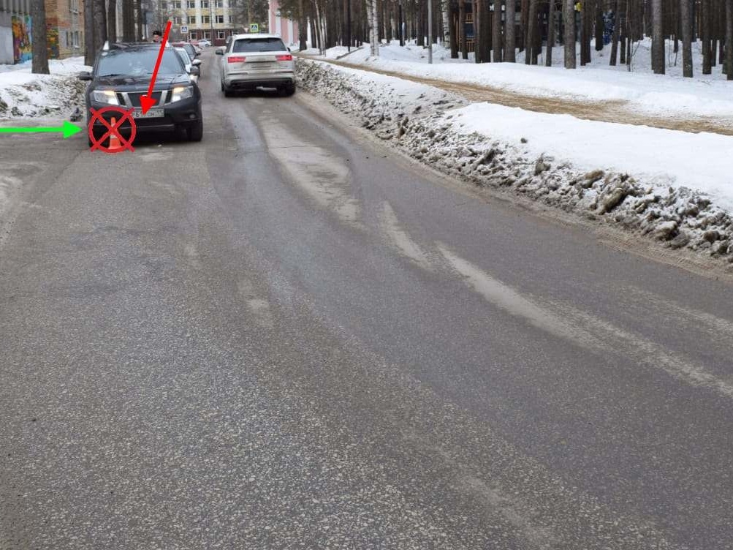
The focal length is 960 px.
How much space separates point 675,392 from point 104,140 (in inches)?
507

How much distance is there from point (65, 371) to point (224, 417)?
117 cm

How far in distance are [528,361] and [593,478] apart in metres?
1.48

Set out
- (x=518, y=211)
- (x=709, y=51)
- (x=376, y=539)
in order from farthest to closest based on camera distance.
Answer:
(x=709, y=51) → (x=518, y=211) → (x=376, y=539)

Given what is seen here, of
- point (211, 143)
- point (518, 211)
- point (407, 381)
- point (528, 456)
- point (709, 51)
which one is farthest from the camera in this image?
point (709, 51)

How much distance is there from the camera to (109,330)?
5.94 metres

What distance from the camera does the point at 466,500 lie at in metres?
3.73

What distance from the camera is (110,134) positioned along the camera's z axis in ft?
51.1

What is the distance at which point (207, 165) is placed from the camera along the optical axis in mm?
13307

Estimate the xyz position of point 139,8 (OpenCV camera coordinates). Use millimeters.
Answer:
(-15021, -17662, 63385)

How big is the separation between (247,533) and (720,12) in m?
52.2

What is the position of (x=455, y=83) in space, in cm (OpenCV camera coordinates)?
(252, -542, 2707)

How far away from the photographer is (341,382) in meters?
5.02

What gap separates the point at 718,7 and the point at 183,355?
50946mm

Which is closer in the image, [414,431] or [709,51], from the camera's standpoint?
[414,431]

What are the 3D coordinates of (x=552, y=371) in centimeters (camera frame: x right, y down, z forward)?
(100, 52, 519)

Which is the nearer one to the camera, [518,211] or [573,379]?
[573,379]

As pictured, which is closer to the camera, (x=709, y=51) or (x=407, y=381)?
(x=407, y=381)

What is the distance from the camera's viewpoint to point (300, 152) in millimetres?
14702

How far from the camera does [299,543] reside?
11.2ft

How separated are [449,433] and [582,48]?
46302mm

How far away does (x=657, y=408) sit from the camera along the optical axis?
4.65 metres

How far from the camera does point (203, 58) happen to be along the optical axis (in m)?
73.2
